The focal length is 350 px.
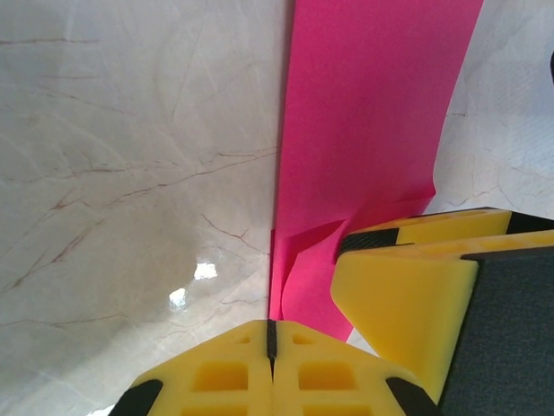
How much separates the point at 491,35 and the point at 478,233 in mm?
98

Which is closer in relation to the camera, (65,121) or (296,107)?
(65,121)

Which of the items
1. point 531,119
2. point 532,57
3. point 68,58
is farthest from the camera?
point 531,119

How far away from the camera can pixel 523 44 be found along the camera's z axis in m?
0.187

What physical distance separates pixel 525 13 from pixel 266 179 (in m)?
0.170

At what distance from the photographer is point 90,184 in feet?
0.249

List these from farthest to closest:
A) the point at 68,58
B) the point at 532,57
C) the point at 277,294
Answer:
1. the point at 532,57
2. the point at 277,294
3. the point at 68,58

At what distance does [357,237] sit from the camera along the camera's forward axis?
0.136 m

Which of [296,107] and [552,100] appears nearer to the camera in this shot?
[296,107]

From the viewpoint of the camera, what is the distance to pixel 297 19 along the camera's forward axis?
95mm

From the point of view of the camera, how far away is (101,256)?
82 mm

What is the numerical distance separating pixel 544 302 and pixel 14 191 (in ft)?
0.356

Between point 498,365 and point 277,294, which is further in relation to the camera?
point 277,294

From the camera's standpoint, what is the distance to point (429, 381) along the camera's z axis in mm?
78

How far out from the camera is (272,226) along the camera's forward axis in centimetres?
11.4

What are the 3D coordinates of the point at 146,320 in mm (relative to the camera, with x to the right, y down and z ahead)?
(-36, 31, 95)

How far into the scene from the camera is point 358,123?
12.3 cm

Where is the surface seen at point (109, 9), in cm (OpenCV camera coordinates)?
(-3.3, -3.9, 6.8)

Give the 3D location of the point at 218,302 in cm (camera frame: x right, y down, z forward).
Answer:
(-1.8, 2.9, 11.0)

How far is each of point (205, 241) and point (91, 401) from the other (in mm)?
52

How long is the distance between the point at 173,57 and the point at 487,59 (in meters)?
0.156

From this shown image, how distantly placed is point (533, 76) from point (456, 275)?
0.198 metres

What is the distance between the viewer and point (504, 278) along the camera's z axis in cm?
7.3
